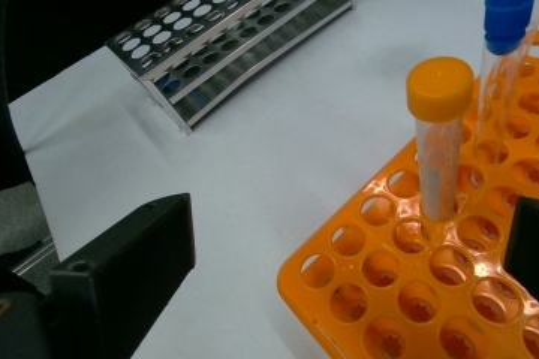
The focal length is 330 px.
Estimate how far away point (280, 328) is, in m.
0.20
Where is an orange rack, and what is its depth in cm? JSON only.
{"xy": [399, 289], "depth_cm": 15.0}
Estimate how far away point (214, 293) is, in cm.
22.5
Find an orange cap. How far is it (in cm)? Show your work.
Position in the image: (440, 80)
Opposite edges: (407, 89), (472, 89)
Size in the image = 472 - 407 = 65 px
Physical size ≈ 1.9 cm
Distance from the camera = focal length · physical size / size in the image = 330 · 1.9 / 65 = 9.6 cm
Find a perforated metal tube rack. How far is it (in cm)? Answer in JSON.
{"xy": [169, 47], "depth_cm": 28.6}
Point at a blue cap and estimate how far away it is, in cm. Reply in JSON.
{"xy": [499, 15], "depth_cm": 11.8}
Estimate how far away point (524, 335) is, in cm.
13.1
